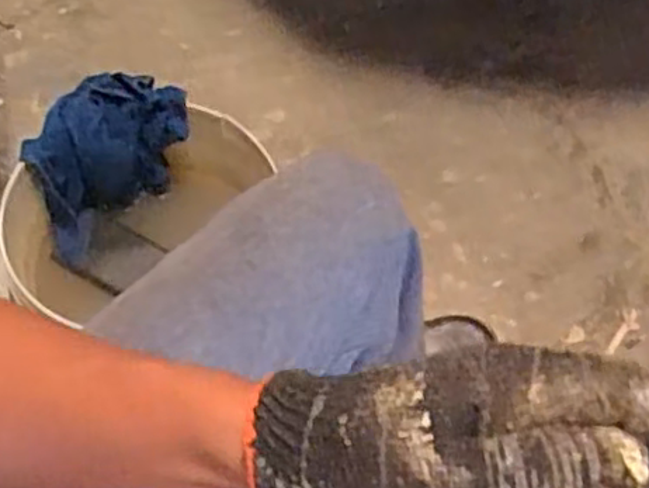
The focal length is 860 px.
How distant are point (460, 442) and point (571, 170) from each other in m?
0.95

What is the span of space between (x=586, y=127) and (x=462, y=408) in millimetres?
993

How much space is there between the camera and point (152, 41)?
3.657ft

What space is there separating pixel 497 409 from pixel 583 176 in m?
0.94

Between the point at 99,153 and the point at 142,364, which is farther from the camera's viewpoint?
the point at 99,153

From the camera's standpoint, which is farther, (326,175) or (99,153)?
(99,153)

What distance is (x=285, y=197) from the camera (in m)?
0.51

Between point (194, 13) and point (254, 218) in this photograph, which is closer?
point (254, 218)

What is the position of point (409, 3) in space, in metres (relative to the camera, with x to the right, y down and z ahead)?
(0.120, -0.338, 1.197)

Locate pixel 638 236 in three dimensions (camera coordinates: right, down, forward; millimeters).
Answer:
(422, -9, 1132)

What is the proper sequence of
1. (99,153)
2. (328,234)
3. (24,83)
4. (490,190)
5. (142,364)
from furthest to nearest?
(490,190) > (24,83) > (99,153) > (328,234) > (142,364)

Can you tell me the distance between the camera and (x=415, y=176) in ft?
3.64

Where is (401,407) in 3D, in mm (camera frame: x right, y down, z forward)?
(24, 51, 267)

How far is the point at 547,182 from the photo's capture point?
1.15 metres

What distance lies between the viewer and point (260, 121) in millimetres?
1117

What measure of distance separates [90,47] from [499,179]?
0.55 meters

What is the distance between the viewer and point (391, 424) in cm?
26.5

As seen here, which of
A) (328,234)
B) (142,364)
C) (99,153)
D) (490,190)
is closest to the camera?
(142,364)

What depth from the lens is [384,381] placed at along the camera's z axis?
0.28 meters

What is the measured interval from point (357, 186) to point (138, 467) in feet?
0.79

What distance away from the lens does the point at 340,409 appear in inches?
11.05

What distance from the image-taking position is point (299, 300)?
49.4 centimetres

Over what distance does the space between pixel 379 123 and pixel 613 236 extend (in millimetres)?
348
